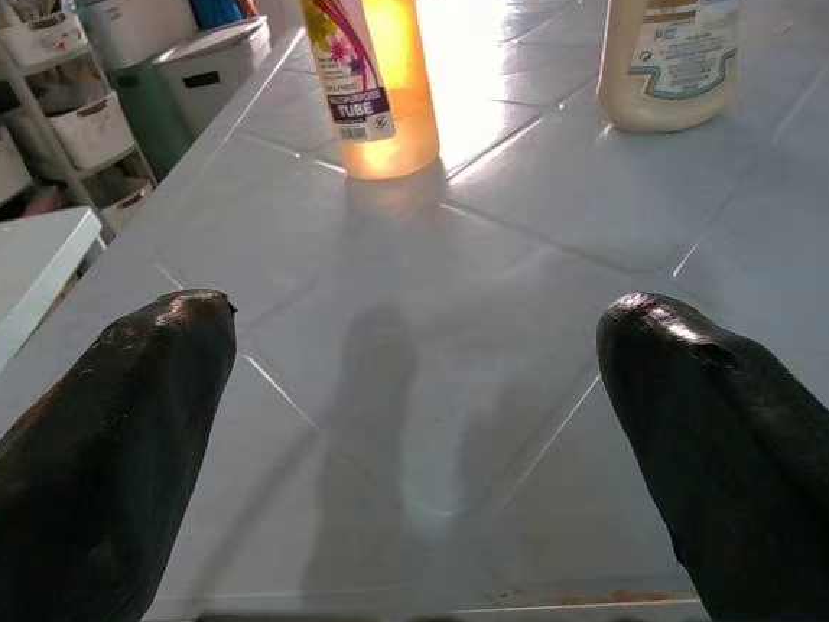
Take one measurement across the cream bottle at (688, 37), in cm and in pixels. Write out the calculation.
True size ≈ 5.8 cm
Endpoints: (605, 32), (739, 41)
Apparent size = √((739 − 605)² + (41 − 32)²) = 134 px
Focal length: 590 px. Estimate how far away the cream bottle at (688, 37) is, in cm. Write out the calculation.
Distance from the camera = focal length × true size ÷ apparent size = 590 × 5.8 ÷ 134 = 25.5 cm
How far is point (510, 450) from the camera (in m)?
0.157
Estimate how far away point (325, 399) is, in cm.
18.9
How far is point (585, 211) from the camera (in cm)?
24.5
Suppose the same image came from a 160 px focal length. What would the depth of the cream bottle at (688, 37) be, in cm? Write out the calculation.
Distance from the camera = focal length × true size ÷ apparent size = 160 × 5.8 ÷ 134 = 6.9 cm
